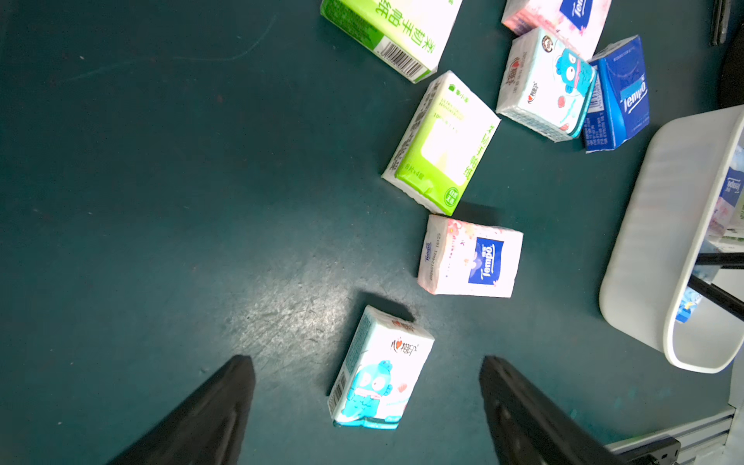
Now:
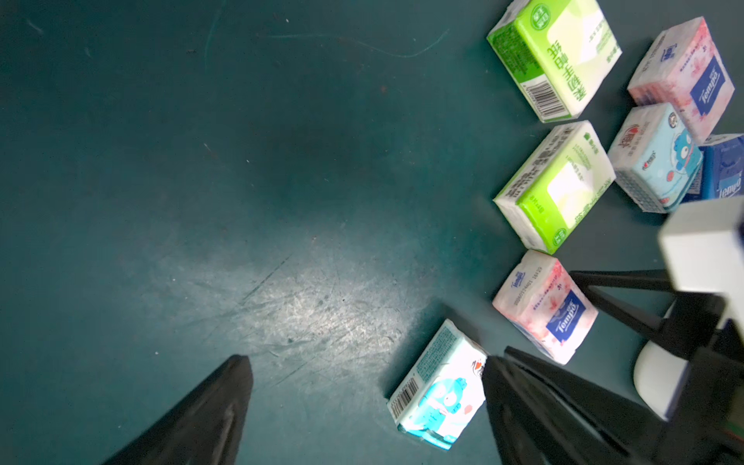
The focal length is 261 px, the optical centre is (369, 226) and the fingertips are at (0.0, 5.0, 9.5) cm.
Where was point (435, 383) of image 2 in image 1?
[358, 373]
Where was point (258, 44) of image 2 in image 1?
[56, 91]
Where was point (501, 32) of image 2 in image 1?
[326, 4]
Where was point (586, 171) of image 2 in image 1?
[460, 123]
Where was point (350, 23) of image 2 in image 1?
[158, 40]
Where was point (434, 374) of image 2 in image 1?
[357, 364]
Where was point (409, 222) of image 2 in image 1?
[296, 223]
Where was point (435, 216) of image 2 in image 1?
[323, 209]
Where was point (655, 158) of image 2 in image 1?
[538, 88]
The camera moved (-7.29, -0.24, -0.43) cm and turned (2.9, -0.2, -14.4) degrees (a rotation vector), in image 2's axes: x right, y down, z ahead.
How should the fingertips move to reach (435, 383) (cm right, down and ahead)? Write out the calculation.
In image 1: (358, 373)
Lens distortion: small
Corrected for the turn = (358, 373) rotated by (-2.9, 0.2, 14.4) degrees = (320, 383)
Parallax in x = 320 - 435 = -115 px
Pixels from centre = 320 - 369 = -49 px
Depth = (focal length × move right - pixels from centre × move ahead) / parallax = (261 × (-7.29) - (-49) × (-0.43)) / (-115) = (-1902.69 - 21.07) / (-115) = -1923.76 / (-115) = 16.7 cm
Right of the camera ≈ 4.2 cm
Down from the camera ≈ 9.4 cm
Offset = (right, down, depth) - fingertips = (4.2, 9.4, 16.7) - (0.0, 5.0, 9.5) = (4.2, 4.4, 7.2) cm
If I closed now, would that point be between the fingertips? no
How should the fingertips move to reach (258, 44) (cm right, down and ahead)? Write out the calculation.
In image 1: (56, 91)
Lens distortion: small
Corrected for the turn = (56, 91) rotated by (-2.9, 0.2, 14.4) degrees = (108, 38)
Parallax in x = 108 - 258 = -150 px
Pixels from centre = 108 - 369 = -261 px
Depth = (focal length × move right - pixels from centre × move ahead) / parallax = (261 × (-7.29) - (-261) × (-0.43)) / (-150) = (-1902.69 - 112.23) / (-150) = -2014.92 / (-150) = 13.4 cm
Right of the camera ≈ -5.7 cm
Down from the camera ≈ -8.8 cm
Offset = (right, down, depth) - fingertips = (-5.7, -8.8, 13.4) - (0.0, 5.0, 9.5) = (-5.7, -13.8, 3.9) cm
If I closed now, would that point be between the fingertips? no
